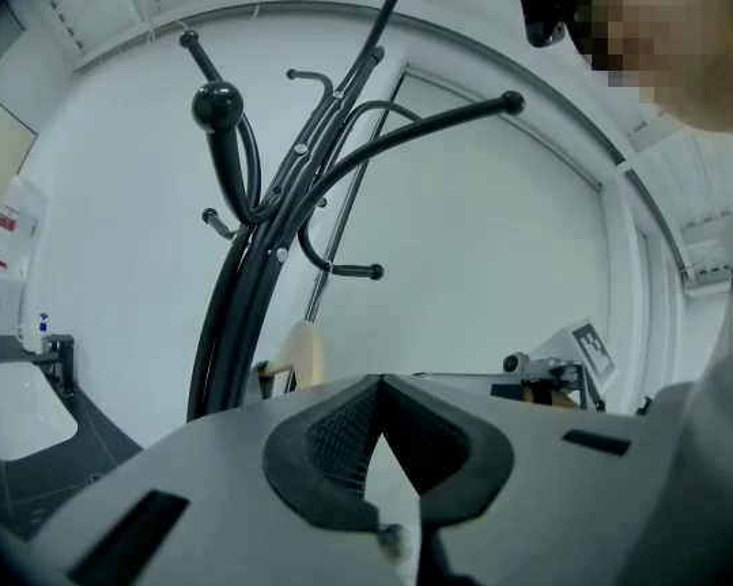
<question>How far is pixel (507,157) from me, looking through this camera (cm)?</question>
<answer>75.9 centimeters.</answer>
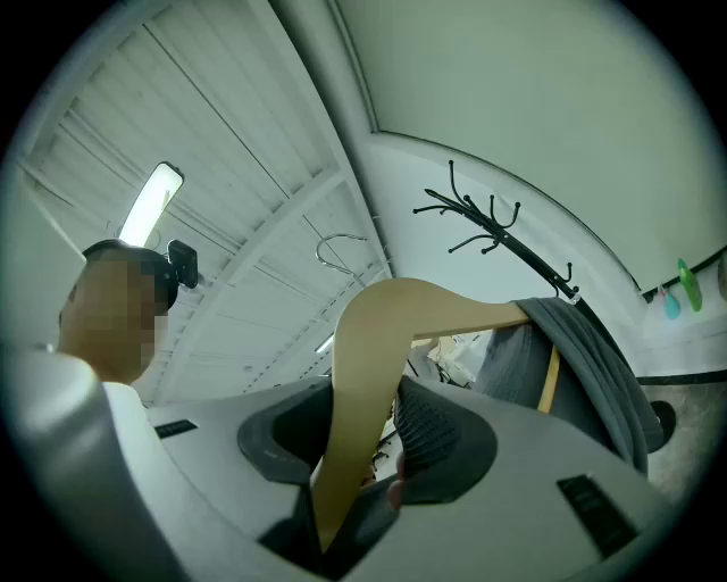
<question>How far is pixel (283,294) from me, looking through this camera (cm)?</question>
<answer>216.3 centimeters.</answer>
